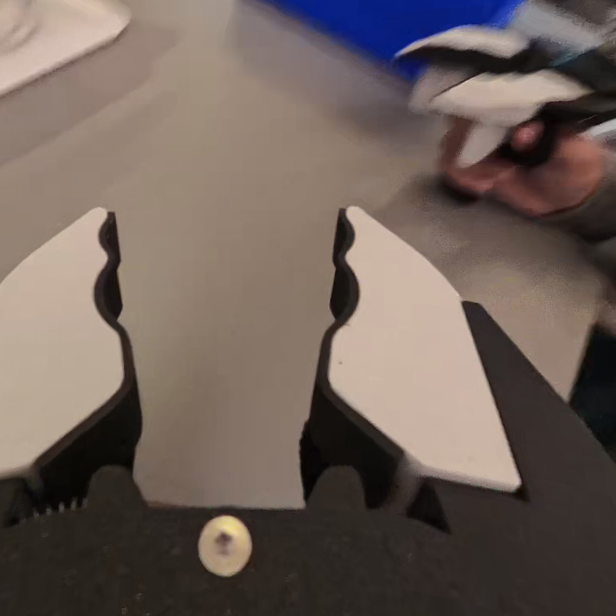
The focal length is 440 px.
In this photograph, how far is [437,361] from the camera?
0.084 meters

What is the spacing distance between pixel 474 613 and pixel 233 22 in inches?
20.54

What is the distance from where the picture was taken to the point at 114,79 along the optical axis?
34.9cm

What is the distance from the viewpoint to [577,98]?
27.7 centimetres

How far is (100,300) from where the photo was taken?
0.085 m

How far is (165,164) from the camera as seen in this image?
12.88 inches

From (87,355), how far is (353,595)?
2.07 inches

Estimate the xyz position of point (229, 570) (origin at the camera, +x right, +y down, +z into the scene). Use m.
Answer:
(-0.010, 0.029, 0.054)

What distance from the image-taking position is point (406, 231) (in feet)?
1.217

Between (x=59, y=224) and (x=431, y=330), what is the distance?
283mm

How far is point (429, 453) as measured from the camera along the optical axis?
0.230 ft

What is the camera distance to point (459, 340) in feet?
0.291

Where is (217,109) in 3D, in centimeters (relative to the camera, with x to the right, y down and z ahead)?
(-8.4, -18.4, 36.9)

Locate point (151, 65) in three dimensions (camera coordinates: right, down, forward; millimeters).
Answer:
(-150, -233, 368)

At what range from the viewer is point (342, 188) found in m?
0.372
